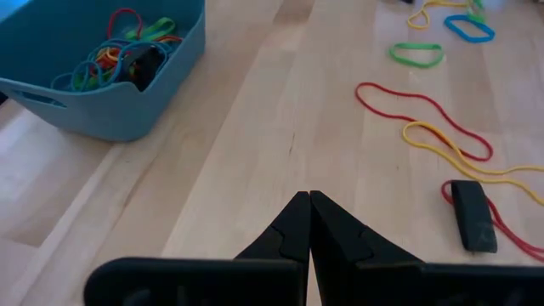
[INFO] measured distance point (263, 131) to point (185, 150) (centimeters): 7.9
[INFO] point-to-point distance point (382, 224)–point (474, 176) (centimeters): 10.8
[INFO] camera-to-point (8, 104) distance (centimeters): 29.6
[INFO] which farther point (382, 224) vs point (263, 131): point (263, 131)
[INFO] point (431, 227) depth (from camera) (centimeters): 22.8
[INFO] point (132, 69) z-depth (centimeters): 29.0
